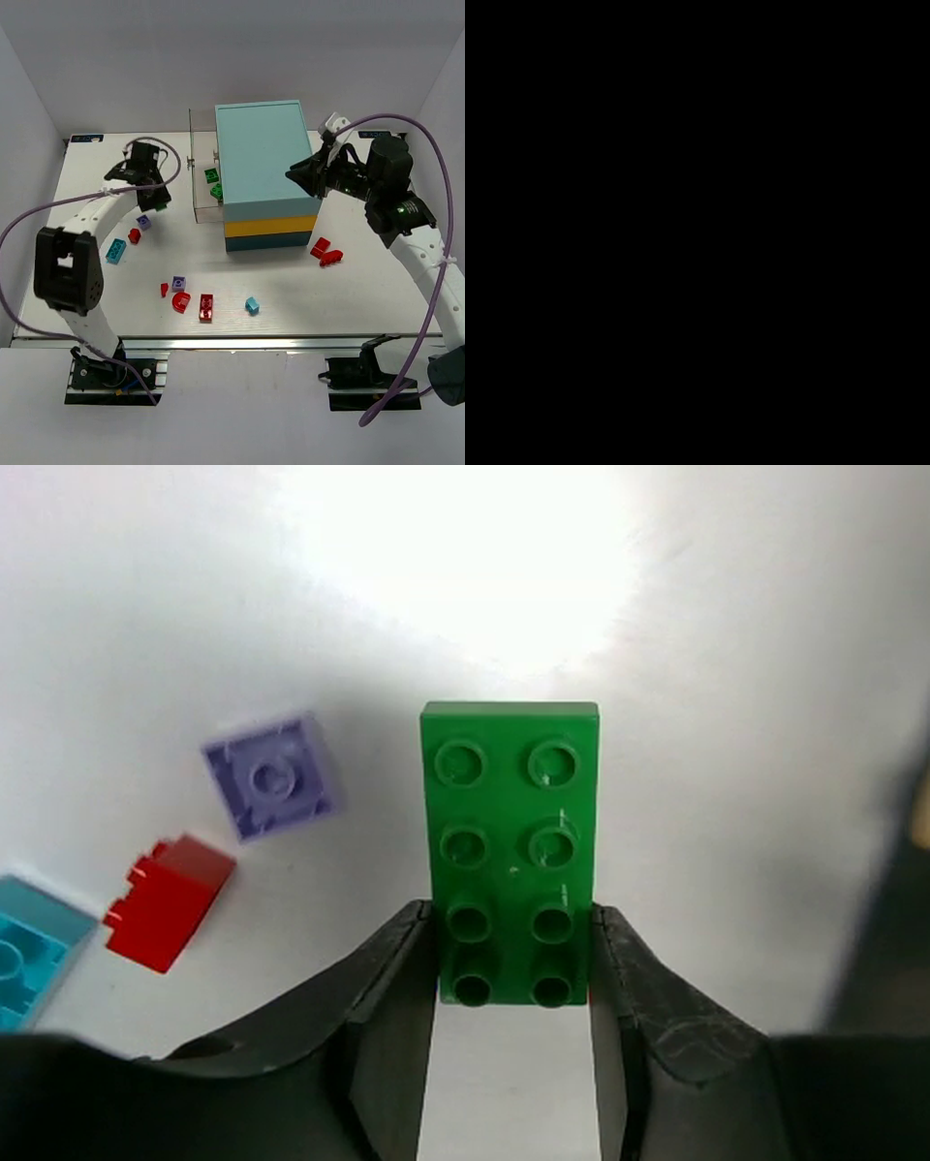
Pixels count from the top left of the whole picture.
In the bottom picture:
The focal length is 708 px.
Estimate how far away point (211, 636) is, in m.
0.217
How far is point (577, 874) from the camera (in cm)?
14.3
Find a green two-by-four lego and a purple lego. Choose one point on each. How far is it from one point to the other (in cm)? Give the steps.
Green two-by-four lego: pixel (512, 826), depth ~ 13.7 cm
Purple lego: pixel (269, 780), depth ~ 21.5 cm
Difference in the image plane ~ 7.9 cm
Depth difference = 21.5 - 13.7 = 7.8 cm
Straight-line distance = sqrt(difference in the image plane**2 + depth difference**2) = sqrt(7.9**2 + 7.8**2) = 11.1 cm
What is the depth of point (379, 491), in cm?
21.4
